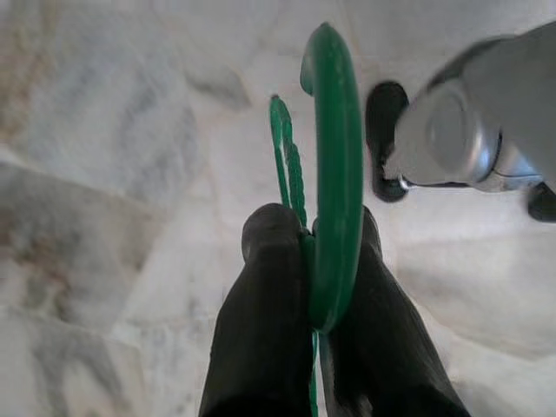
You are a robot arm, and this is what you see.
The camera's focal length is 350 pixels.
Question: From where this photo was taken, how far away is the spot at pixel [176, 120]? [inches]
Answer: The spot at pixel [176, 120] sits about 25 inches away.

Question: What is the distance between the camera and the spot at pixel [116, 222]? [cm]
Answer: Its depth is about 70 centimeters.

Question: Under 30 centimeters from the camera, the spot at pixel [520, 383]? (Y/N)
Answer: N

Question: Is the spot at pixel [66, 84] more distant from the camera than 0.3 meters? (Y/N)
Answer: Y

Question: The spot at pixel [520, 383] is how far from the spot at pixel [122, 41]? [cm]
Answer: 98 centimeters or so.

